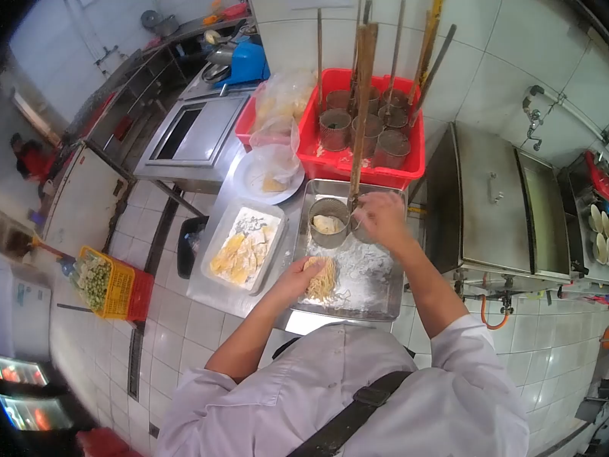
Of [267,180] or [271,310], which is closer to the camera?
[271,310]

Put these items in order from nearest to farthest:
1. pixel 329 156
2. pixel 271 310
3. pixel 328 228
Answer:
pixel 271 310 < pixel 328 228 < pixel 329 156

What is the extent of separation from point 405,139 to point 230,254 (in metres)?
0.599

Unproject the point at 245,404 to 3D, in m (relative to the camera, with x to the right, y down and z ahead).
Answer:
(-0.070, 0.198, 0.204)

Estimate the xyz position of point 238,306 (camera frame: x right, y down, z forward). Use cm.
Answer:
(-18.1, 21.0, 59.3)

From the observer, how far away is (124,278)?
1.255 m

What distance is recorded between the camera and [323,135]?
2.441 ft

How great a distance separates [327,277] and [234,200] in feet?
1.174

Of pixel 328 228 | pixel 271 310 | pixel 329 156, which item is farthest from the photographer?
pixel 329 156

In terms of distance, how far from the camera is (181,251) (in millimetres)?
1183

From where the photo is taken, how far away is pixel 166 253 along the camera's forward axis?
5.361ft

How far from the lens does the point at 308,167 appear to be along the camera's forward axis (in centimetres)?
67.8

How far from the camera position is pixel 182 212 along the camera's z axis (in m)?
1.756

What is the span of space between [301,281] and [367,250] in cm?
24.1

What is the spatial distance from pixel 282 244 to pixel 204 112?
28.95 inches

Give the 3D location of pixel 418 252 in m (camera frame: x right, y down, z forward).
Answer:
(0.217, 0.047, 0.411)

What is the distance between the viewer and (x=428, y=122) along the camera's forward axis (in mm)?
879

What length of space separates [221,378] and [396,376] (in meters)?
0.291

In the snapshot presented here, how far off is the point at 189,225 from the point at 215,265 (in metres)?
0.742

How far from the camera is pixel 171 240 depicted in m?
1.677

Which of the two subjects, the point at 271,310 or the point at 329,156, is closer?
the point at 271,310

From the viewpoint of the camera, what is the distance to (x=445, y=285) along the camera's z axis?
0.370 m
